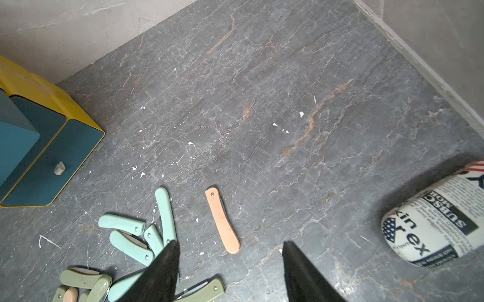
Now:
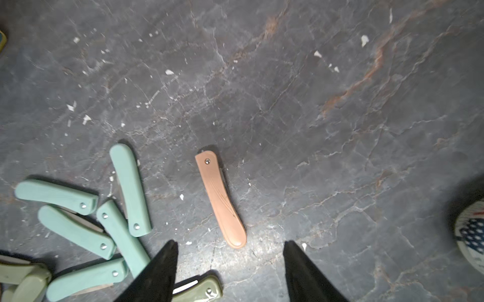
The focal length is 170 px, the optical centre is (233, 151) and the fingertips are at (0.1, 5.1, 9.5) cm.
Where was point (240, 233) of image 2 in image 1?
[235, 244]
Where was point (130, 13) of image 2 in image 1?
[169, 114]
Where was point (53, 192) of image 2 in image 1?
[119, 221]
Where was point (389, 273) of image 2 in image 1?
[347, 270]
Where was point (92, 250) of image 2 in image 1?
[140, 260]
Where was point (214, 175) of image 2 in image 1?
[217, 202]
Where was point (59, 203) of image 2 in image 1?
[122, 228]
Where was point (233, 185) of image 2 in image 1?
[229, 209]
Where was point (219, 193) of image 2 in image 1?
[220, 215]
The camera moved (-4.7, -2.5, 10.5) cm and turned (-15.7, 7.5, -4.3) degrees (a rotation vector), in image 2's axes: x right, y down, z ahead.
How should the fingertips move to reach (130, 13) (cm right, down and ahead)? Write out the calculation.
Match in image 1: (169, 114)
Lens distortion: small, but non-square pixels can throw off triangulation
Depth by eye ≈ 19.5 cm
Right of the camera ≈ -11.8 cm
Down from the camera ≈ -14.8 cm
From the fingertips = (right, down, depth) - fingertips = (-11.8, -14.8, 19.5) - (0.1, 5.1, 9.5) = (-11.9, -19.9, 10.0) cm
Between the fingers? no
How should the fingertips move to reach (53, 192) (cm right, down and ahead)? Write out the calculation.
Match in image 1: (119, 221)
Lens distortion: small
Without the rotation = (119, 221) rotated by (15.7, -7.5, 4.3) degrees = (89, 166)
Disparity in x = 89 - 53 = 36 px
Pixels from centre = 89 - 233 = -144 px
Depth = (focal length × move right - pixels from centre × move ahead) / disparity = (170 × (-4.7) - (-144) × 10.5) / 36 = (-799 - (-1512)) / 36 = 713 / 36 = 19.8 cm
Right of the camera ≈ -21.0 cm
Down from the camera ≈ 4.5 cm
From the fingertips = (right, down, depth) - fingertips = (-21.0, 4.5, 19.8) - (0.1, 5.1, 9.5) = (-21.1, -0.6, 10.3) cm
Between the fingers? no
